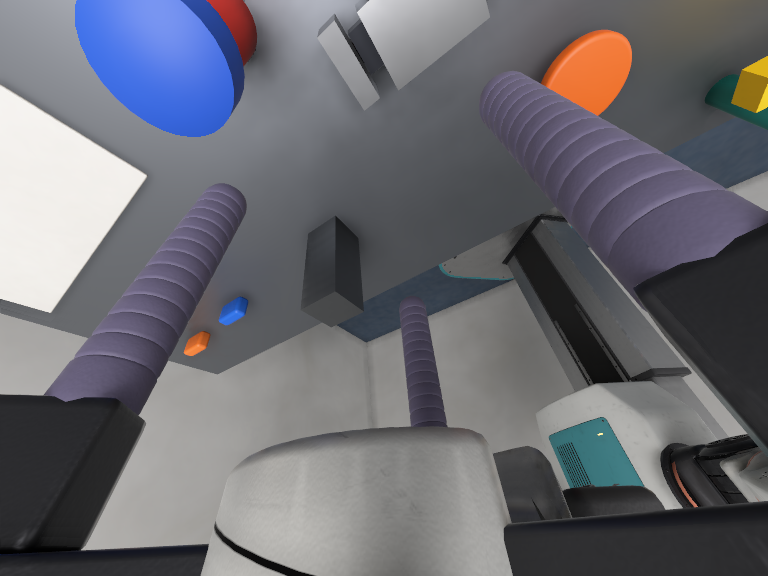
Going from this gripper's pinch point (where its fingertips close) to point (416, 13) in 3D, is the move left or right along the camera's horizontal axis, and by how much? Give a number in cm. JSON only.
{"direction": "right", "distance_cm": 2.4}

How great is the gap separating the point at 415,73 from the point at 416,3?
0.116 ft

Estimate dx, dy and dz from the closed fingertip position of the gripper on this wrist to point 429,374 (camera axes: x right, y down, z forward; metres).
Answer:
(0.026, 0.078, 0.003)

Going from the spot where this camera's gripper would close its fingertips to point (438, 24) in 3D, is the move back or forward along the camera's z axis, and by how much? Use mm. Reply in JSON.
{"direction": "forward", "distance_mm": 44}

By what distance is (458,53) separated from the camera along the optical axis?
0.25 m

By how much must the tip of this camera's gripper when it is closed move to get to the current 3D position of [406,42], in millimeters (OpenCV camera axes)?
(18, -129, 49)

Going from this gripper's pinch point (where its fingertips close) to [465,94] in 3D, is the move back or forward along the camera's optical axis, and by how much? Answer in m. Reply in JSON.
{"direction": "forward", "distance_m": 0.141}

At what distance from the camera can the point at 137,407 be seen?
0.06 m

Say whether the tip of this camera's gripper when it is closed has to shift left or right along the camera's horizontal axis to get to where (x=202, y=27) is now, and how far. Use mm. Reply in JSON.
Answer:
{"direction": "left", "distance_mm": 83}

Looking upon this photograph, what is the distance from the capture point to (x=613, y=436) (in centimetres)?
57.9

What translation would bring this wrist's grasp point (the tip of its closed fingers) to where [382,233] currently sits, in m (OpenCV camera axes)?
(0.001, -0.044, 0.267)

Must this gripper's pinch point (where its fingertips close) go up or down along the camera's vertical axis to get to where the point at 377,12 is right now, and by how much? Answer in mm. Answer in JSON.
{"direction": "up", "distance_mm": 136}

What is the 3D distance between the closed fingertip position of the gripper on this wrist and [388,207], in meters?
0.24

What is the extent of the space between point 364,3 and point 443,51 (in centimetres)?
5.8

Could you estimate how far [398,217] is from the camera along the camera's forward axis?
38.4 cm

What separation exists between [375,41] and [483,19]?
7.1 cm

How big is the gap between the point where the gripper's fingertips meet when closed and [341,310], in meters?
0.20

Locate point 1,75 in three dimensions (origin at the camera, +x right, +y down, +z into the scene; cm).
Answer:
(-31.6, -17.6, 23.1)

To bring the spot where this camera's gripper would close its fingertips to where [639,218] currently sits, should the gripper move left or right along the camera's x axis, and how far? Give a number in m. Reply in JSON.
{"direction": "right", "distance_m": 0.041}

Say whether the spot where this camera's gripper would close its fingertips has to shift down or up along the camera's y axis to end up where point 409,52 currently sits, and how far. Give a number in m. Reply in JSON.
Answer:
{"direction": "up", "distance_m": 0.126}
